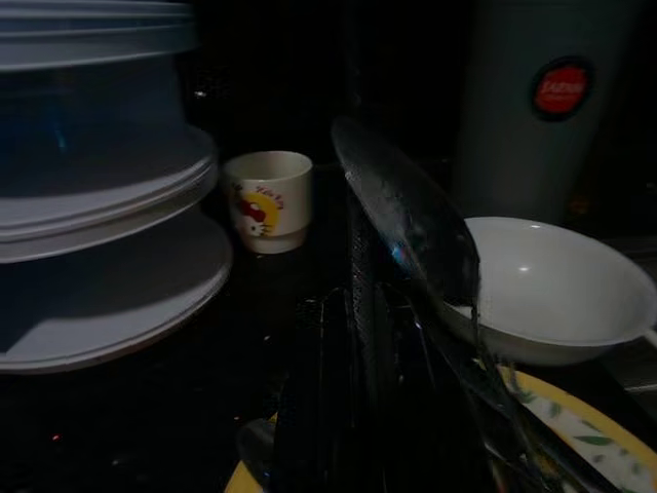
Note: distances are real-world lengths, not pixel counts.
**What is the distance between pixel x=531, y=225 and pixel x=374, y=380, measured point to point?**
31.7 centimeters

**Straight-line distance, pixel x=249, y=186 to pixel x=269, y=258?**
7.6 centimeters

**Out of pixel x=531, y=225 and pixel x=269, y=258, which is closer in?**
pixel x=531, y=225

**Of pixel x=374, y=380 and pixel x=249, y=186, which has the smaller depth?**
pixel x=374, y=380

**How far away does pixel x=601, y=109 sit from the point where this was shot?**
32.7 centimeters

